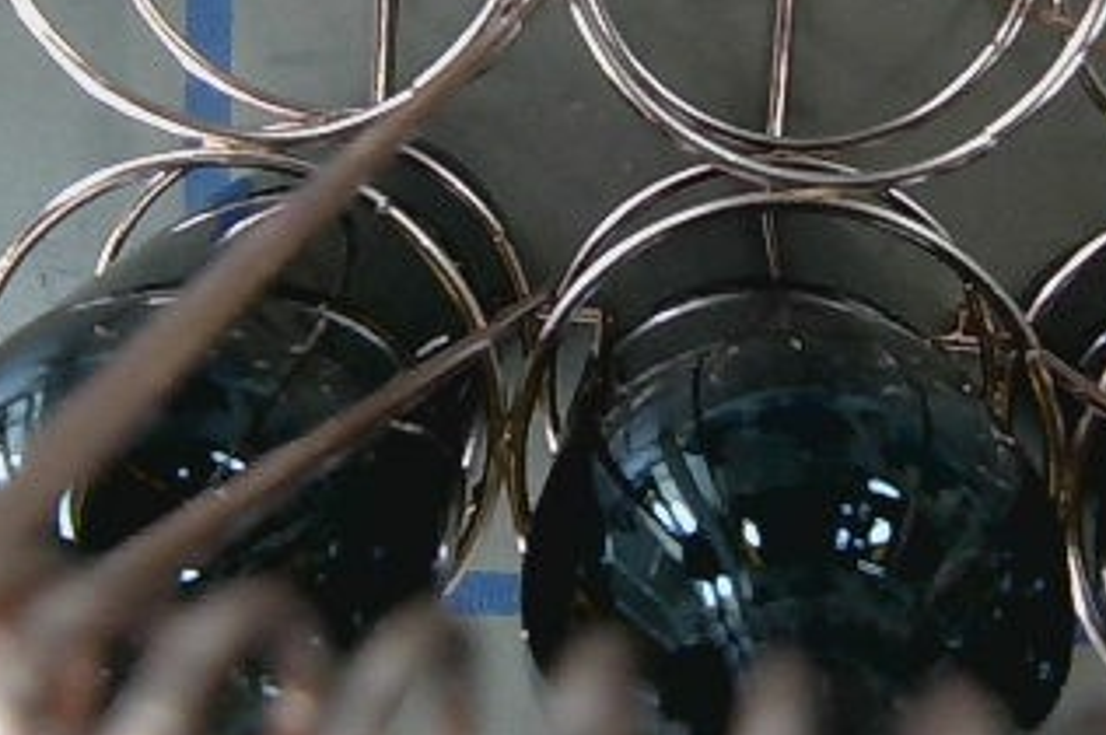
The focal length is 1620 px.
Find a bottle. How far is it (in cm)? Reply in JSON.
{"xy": [782, 474], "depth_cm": 18.8}
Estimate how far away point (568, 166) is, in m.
0.357
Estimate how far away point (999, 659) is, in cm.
18.8
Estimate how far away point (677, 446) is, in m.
0.196
